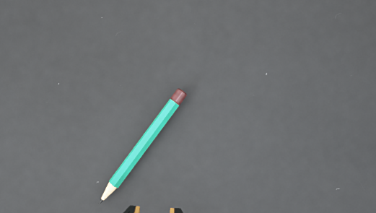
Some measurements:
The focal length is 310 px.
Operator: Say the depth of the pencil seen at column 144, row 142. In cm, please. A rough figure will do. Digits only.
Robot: 24
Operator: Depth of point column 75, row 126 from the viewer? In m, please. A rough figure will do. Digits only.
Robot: 0.26
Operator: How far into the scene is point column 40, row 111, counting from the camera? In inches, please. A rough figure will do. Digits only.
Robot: 10
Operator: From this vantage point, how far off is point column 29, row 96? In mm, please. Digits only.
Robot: 271
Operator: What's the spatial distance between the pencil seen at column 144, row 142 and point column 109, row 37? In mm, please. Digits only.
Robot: 101
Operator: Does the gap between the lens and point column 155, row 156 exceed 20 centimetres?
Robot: Yes
